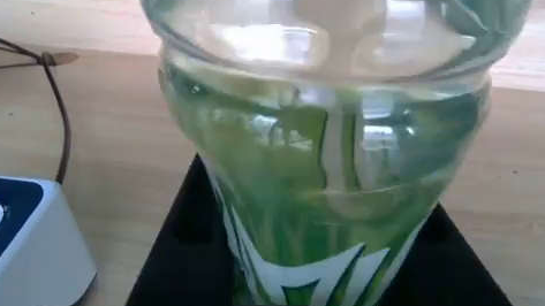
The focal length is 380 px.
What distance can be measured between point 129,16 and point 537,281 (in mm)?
482

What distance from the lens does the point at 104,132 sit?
33.7cm

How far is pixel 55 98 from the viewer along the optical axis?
1.262ft

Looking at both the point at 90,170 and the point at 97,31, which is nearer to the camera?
the point at 90,170

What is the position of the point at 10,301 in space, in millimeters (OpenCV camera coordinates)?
(-96, 54, 137)

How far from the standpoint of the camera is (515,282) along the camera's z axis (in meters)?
0.220

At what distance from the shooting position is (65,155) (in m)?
0.303

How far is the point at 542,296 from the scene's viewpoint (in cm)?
21.3

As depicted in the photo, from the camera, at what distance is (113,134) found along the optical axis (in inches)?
13.28

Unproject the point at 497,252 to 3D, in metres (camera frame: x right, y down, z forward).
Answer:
(0.140, 0.062, 0.237)

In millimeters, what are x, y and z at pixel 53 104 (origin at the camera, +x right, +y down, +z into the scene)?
(-220, -49, 374)

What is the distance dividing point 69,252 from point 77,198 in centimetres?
10.4

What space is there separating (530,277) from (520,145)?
143 mm

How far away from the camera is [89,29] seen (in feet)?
1.594

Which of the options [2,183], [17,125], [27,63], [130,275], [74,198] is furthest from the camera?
[27,63]

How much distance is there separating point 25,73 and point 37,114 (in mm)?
112

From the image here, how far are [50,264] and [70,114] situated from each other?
0.238 m

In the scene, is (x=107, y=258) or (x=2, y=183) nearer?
(x=2, y=183)

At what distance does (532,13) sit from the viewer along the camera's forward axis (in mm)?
363

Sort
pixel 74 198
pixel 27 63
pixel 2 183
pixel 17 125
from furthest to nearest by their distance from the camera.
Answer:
pixel 27 63 > pixel 17 125 > pixel 74 198 > pixel 2 183

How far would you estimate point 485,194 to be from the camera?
0.275m

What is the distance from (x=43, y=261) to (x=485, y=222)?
0.844ft

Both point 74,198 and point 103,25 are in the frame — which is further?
point 103,25
